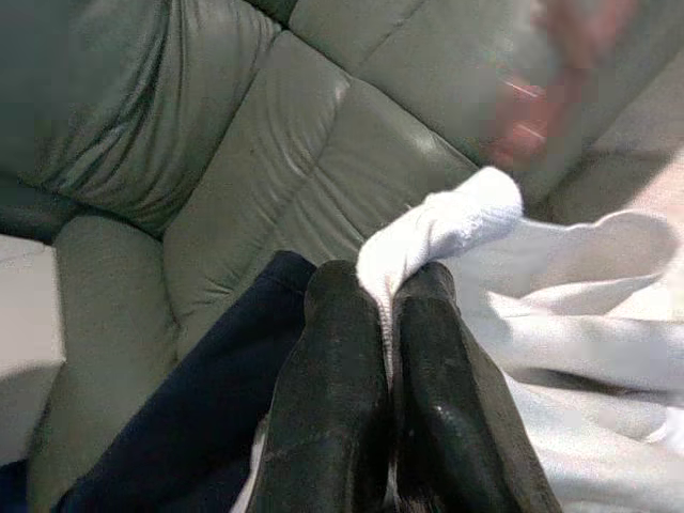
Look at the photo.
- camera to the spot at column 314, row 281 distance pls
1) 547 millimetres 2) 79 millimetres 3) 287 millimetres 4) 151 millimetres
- 2
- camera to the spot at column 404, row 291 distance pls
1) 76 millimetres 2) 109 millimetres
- 1
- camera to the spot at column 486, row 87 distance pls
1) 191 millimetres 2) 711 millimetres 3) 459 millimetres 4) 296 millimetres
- 3
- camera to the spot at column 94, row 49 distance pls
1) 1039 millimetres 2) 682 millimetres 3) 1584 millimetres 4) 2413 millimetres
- 2
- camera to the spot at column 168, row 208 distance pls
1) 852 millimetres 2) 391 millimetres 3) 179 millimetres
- 1
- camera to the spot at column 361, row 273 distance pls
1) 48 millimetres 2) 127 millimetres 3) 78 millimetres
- 3
